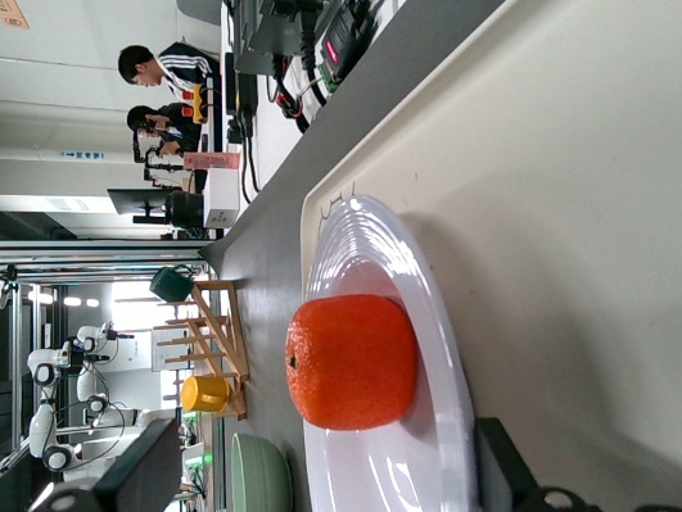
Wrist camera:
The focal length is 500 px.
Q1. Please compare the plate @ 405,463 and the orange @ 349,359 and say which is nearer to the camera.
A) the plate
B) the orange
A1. B)

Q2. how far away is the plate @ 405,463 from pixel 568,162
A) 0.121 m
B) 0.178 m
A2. B)

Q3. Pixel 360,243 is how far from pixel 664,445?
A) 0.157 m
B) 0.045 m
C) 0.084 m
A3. A)

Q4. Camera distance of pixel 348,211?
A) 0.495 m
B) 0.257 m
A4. B)

